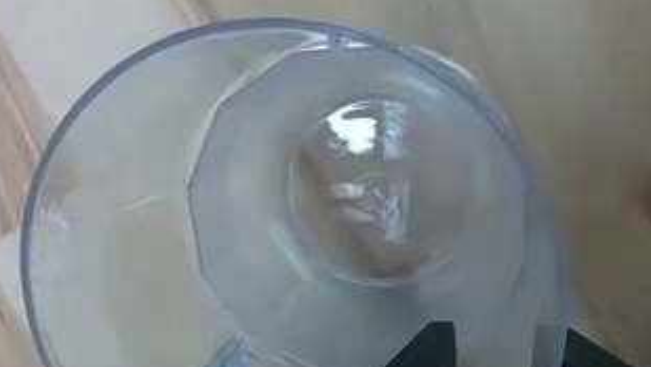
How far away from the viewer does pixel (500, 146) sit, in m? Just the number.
0.160

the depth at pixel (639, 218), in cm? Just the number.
15.6

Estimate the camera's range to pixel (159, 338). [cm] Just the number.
19.3

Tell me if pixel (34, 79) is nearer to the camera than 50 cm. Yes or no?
Yes.

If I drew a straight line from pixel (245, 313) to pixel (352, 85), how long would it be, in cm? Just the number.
6.5

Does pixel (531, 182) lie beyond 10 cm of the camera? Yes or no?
Yes.

